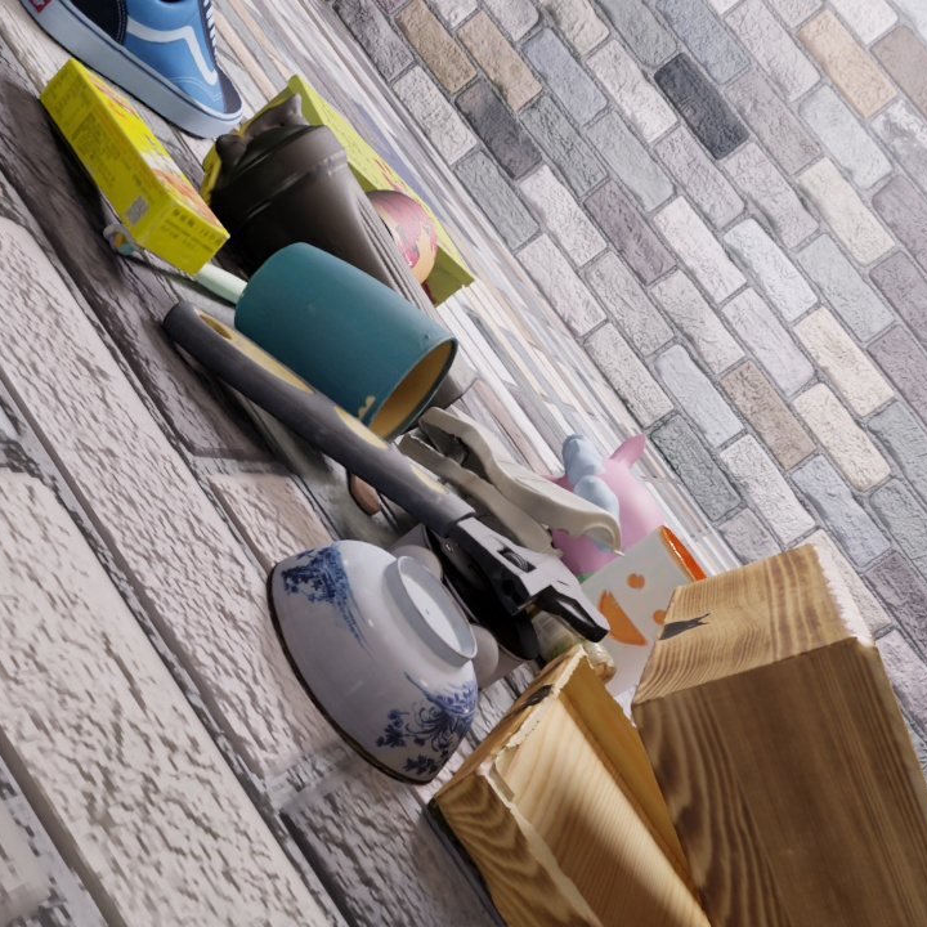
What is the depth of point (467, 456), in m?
0.870
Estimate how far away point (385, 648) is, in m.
0.477
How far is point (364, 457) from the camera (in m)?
0.579
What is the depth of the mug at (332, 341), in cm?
66.3
